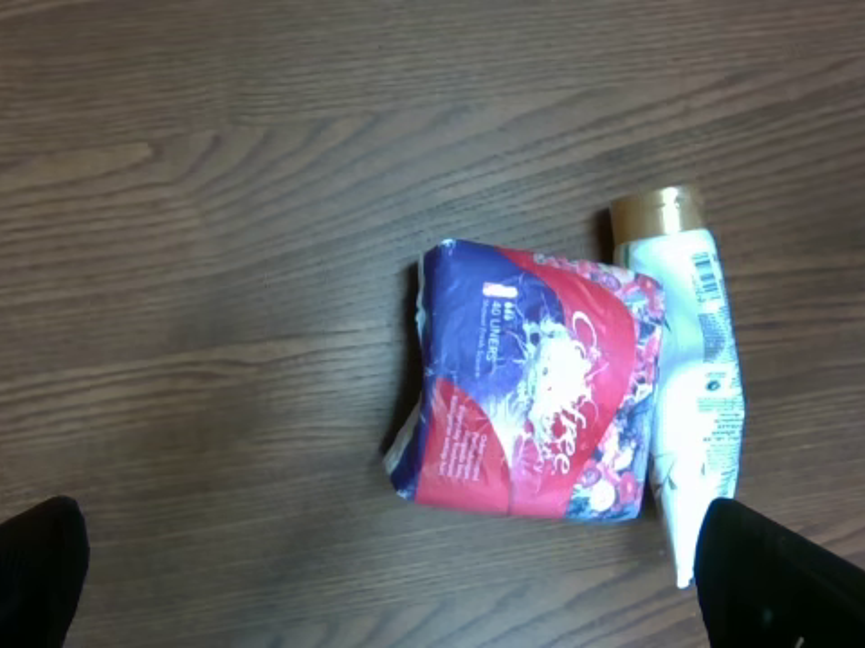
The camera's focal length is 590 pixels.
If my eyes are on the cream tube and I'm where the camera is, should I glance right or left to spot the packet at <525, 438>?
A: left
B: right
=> A
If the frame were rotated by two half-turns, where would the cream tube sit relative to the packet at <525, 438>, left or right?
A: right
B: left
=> A
